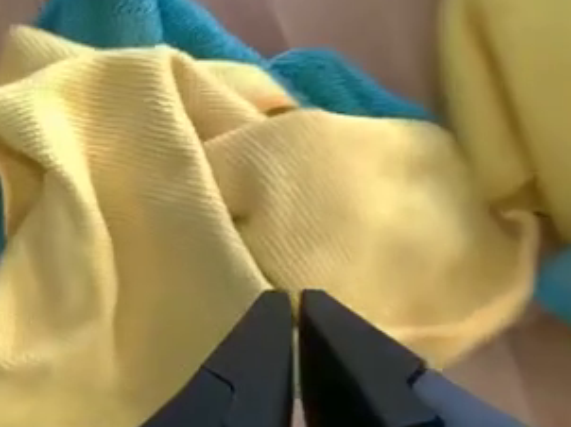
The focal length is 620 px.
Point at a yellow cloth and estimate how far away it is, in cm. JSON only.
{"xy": [186, 199], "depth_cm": 18.3}
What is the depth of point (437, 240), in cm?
19.6
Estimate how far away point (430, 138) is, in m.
0.217
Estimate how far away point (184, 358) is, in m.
0.194
